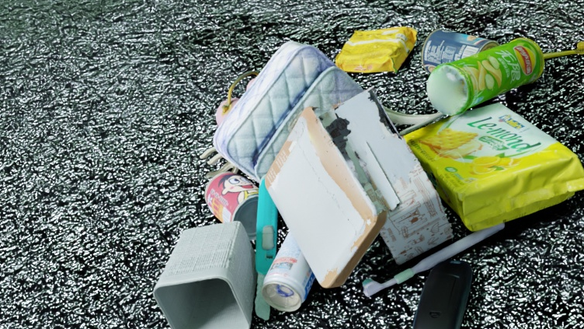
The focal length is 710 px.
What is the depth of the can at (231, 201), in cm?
96.1
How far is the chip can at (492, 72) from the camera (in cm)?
102.2
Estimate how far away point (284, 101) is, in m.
0.925
